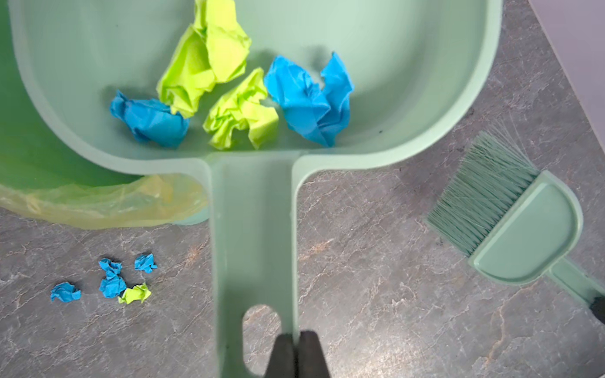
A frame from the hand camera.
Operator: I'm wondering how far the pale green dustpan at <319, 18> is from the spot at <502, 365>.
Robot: ~49.8 centimeters
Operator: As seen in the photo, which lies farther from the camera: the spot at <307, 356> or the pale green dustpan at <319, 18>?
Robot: the pale green dustpan at <319, 18>
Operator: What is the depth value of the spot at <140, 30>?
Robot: ~12.2 centimeters
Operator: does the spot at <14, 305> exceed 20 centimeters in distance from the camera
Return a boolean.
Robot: true
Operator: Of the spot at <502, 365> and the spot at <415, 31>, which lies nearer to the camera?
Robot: the spot at <415, 31>
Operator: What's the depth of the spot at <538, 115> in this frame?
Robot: ~51.7 centimeters
